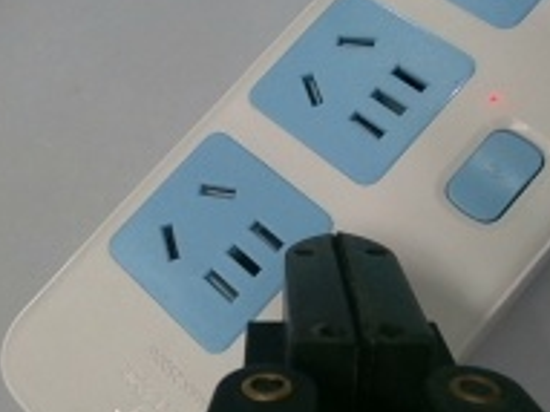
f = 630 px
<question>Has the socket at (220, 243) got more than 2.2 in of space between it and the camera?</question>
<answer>yes</answer>
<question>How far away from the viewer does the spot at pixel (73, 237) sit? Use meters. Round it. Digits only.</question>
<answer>0.16</answer>
